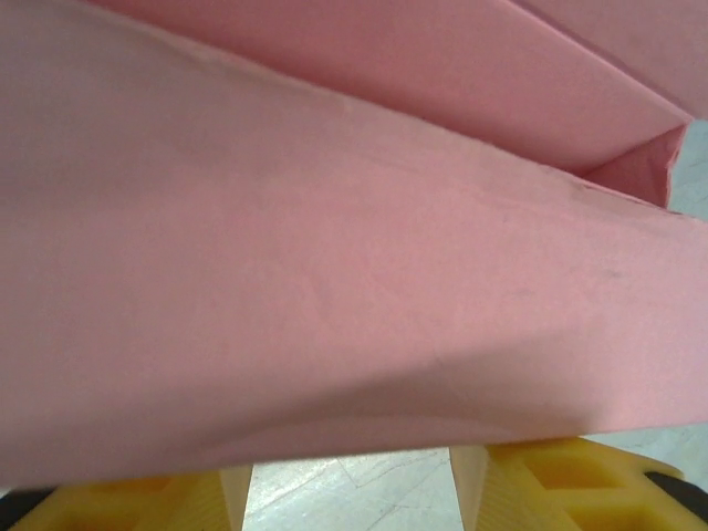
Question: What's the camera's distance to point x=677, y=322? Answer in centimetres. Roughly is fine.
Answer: 8

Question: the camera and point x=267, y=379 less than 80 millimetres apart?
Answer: yes

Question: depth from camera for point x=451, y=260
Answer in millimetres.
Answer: 61

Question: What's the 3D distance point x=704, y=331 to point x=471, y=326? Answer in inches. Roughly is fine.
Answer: 2

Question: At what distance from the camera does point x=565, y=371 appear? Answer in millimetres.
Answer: 67

